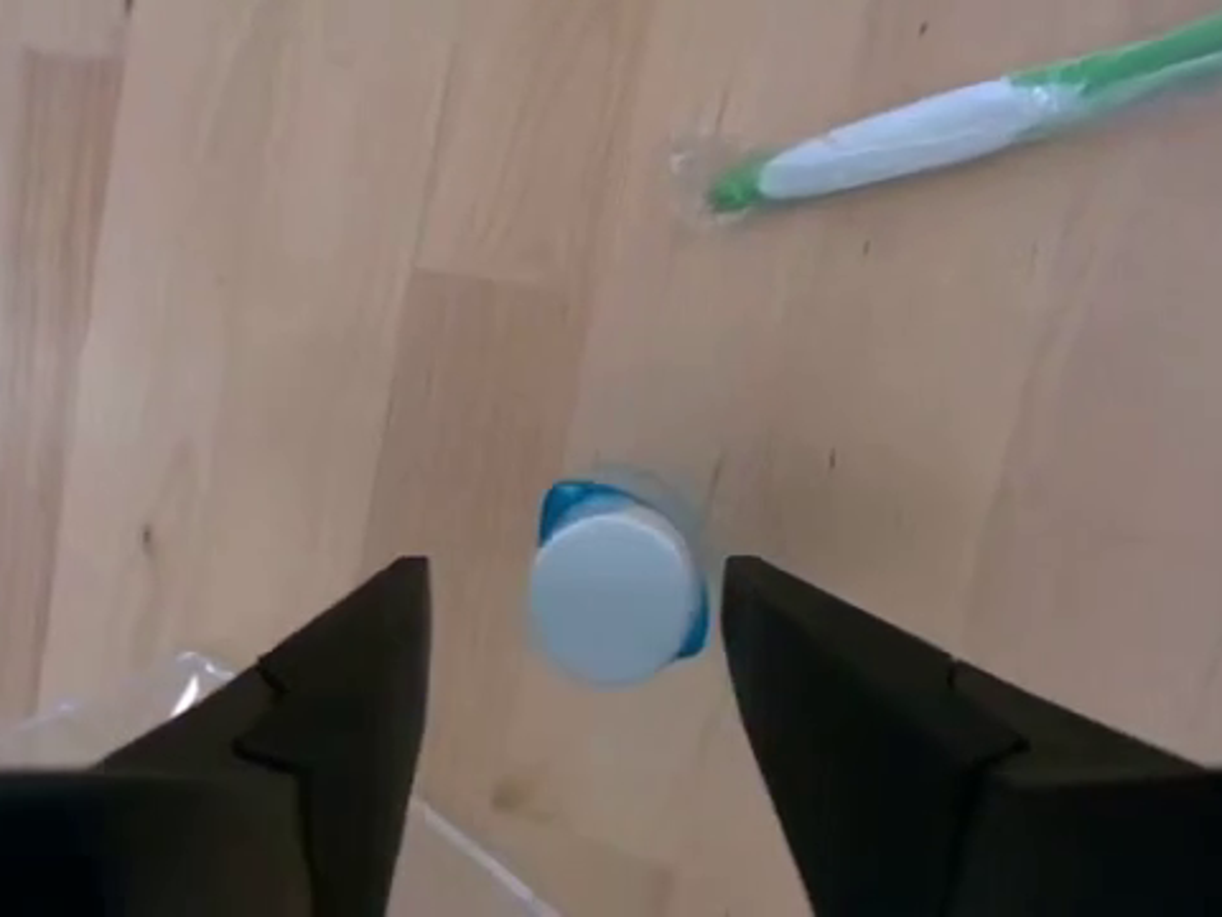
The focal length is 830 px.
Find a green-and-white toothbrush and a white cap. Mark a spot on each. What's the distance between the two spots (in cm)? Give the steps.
Green-and-white toothbrush: pixel (1011, 110), depth ≈ 16.5 cm
White cap: pixel (617, 584), depth ≈ 11.6 cm
Gap across the image ≈ 12.3 cm
Depth gap = 16.5 − 11.6 = 4.9 cm
Total distance = √(gap across the image² + depth gap²) = √(12.3² + 4.9²) = 13.2 cm
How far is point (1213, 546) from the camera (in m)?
0.167
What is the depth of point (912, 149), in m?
0.170
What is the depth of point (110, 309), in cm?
23.1
